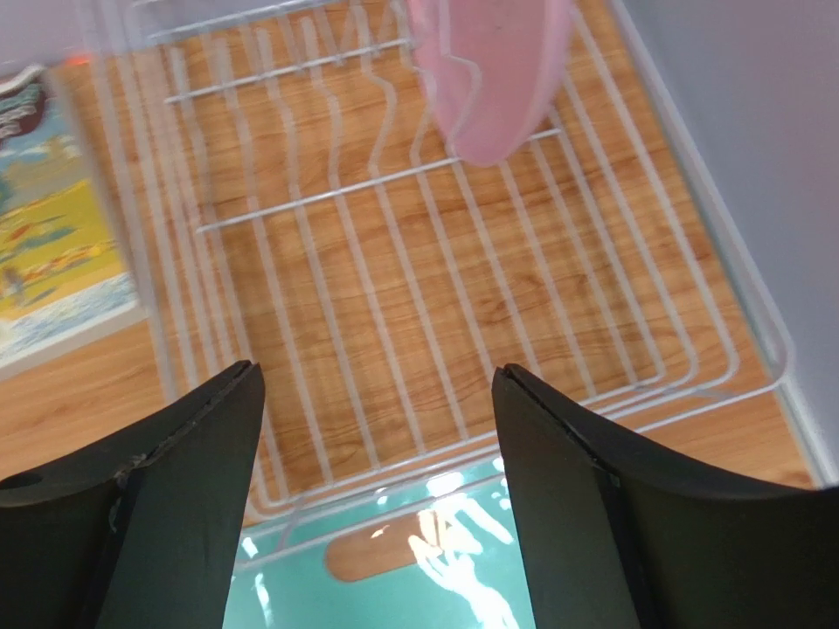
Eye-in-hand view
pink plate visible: yep
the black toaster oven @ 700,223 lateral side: not in this picture
